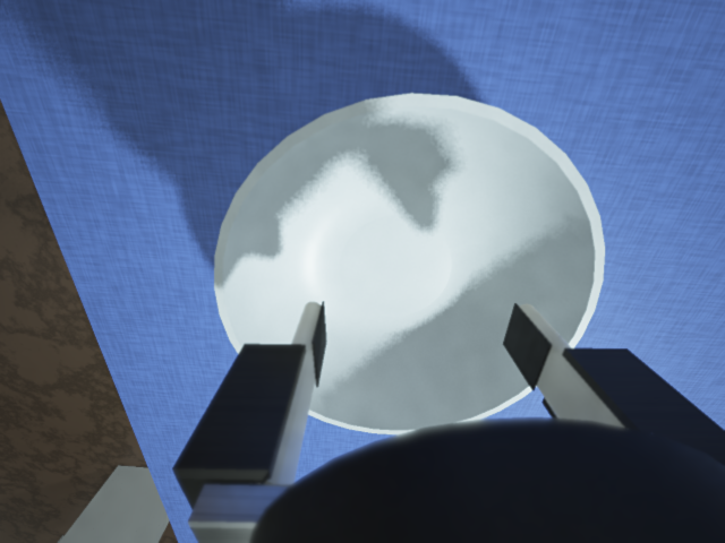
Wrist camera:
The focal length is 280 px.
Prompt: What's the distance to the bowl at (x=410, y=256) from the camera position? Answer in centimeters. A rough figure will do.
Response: 14

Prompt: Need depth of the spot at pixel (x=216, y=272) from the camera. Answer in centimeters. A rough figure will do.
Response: 10

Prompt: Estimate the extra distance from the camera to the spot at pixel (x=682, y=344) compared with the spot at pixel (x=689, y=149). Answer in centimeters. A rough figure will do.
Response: 4

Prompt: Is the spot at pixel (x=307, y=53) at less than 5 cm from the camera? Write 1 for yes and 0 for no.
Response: 0

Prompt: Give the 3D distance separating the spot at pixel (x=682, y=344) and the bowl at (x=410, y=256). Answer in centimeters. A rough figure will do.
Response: 17

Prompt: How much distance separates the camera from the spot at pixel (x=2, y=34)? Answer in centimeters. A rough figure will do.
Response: 11

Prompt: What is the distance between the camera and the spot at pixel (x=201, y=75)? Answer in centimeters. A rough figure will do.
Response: 11

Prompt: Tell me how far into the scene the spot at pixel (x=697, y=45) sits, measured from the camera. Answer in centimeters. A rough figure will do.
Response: 10

